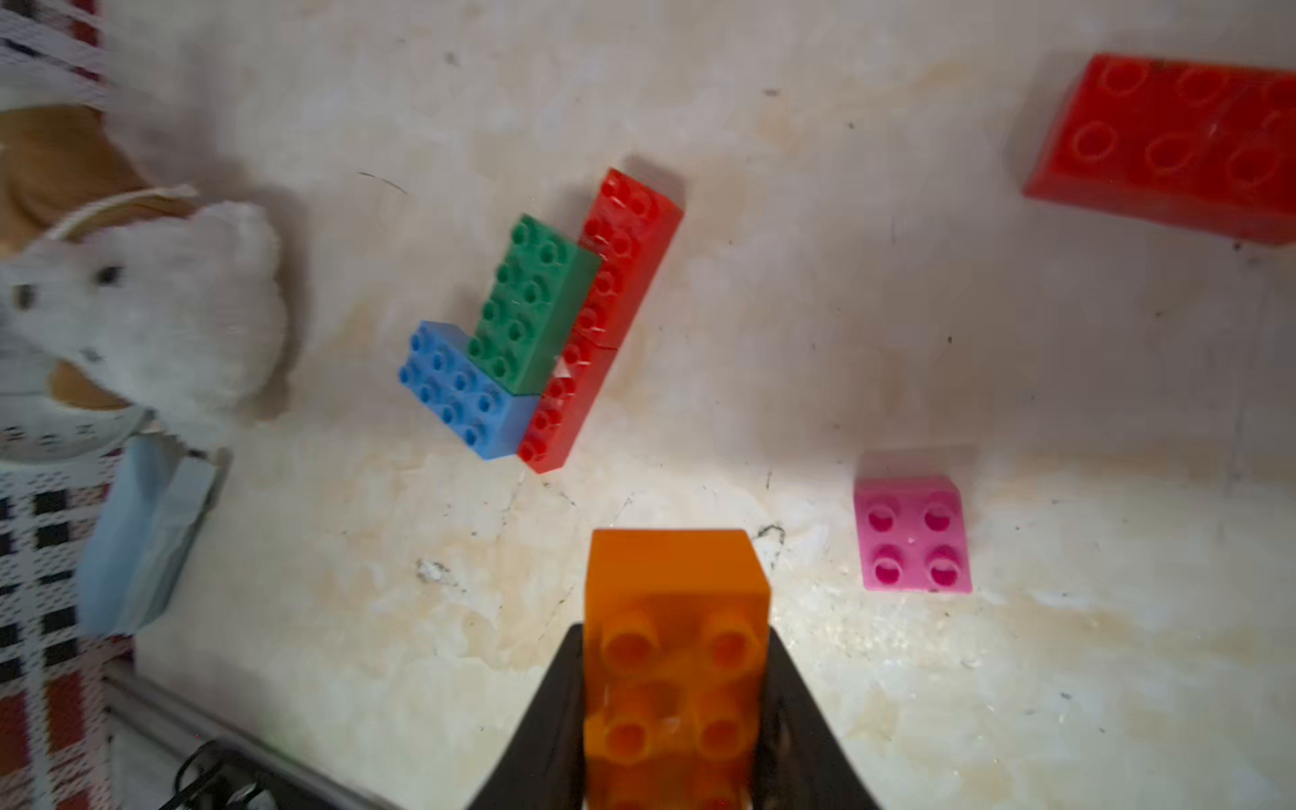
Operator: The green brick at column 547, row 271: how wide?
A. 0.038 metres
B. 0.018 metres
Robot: A
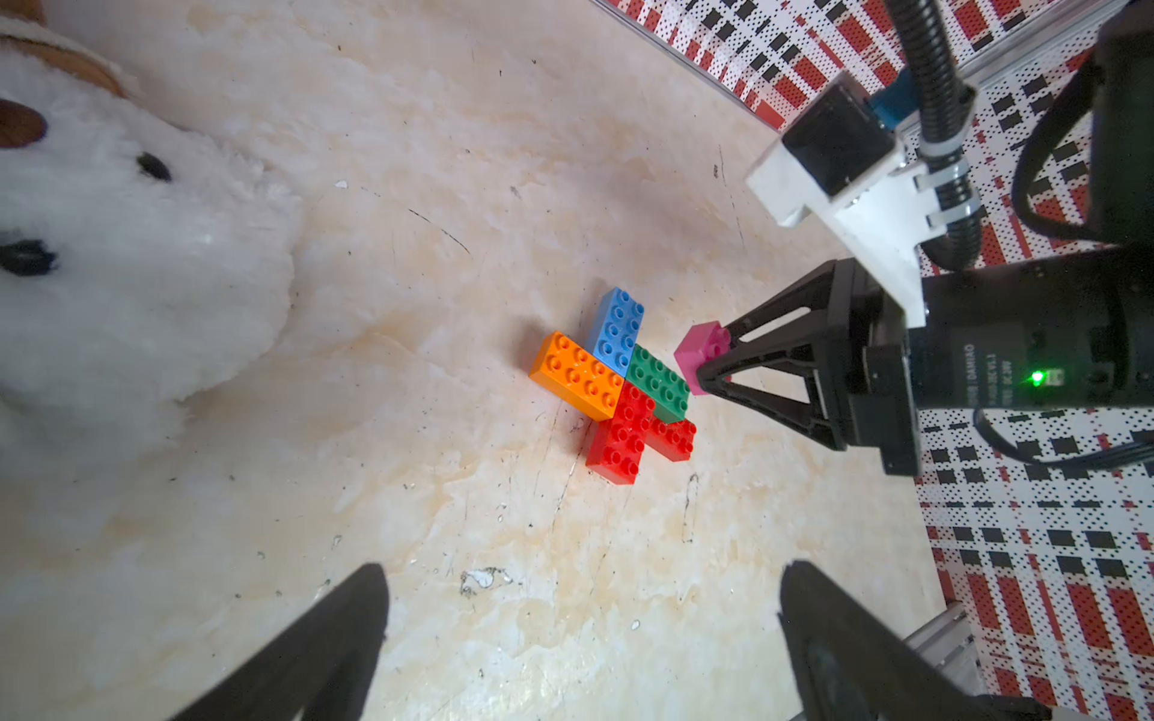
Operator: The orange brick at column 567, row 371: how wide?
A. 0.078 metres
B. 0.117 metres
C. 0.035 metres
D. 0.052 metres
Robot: C
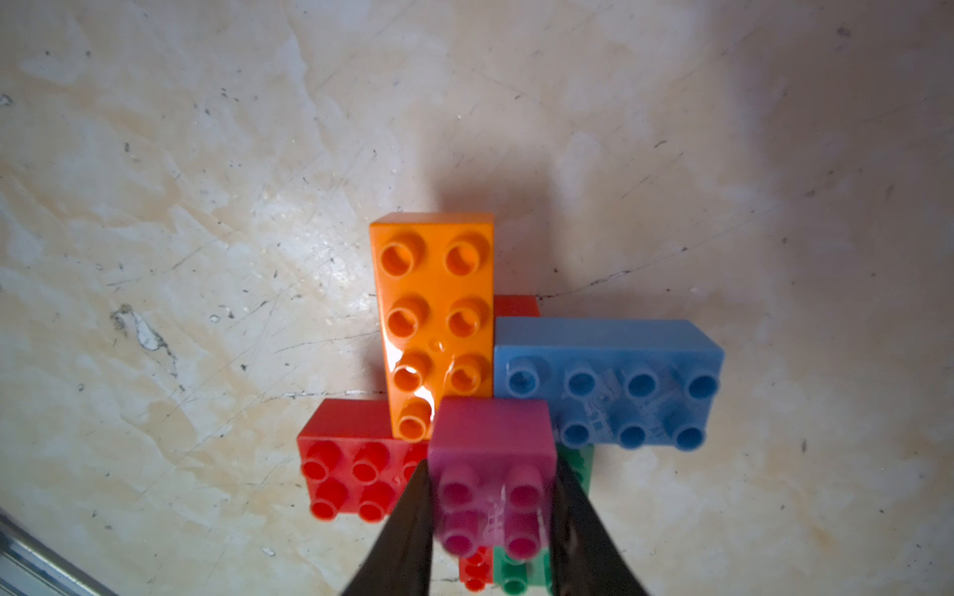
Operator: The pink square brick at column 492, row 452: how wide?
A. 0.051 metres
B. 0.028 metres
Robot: B
